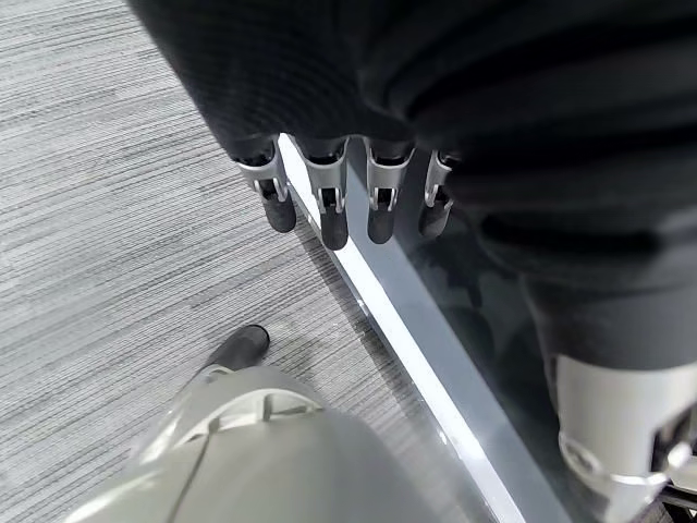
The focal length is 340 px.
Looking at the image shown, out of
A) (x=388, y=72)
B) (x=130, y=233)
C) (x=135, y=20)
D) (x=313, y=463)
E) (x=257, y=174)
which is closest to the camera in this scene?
(x=388, y=72)

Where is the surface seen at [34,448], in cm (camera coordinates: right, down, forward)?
(-43.1, 22.4, 45.2)

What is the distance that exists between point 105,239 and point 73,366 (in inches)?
7.36

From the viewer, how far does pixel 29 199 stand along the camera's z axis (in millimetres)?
497

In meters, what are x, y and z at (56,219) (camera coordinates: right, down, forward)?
(-0.441, -0.091, 0.501)

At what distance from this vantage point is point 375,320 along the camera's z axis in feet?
1.50

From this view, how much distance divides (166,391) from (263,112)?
0.53 m

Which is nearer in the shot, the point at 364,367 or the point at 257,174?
the point at 257,174

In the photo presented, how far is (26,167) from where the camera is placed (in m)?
0.50

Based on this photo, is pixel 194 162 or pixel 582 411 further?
pixel 194 162

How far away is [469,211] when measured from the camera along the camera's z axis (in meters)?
0.07

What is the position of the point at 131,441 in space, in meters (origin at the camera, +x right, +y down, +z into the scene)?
(-0.316, 0.226, 0.480)

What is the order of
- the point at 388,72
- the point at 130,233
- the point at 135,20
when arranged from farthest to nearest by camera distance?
the point at 135,20, the point at 130,233, the point at 388,72

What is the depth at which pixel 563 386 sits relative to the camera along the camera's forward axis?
0.07m

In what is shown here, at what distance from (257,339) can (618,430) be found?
49.3 centimetres

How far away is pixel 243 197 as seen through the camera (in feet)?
1.89

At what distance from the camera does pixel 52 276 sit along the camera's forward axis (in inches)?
19.22

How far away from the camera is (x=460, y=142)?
0.198ft

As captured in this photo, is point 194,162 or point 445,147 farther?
point 194,162

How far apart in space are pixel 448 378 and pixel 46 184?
646 mm

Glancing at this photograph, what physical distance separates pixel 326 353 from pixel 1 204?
0.52 metres

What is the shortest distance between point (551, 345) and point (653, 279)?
0.02 metres

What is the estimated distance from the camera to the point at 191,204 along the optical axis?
55.2 cm
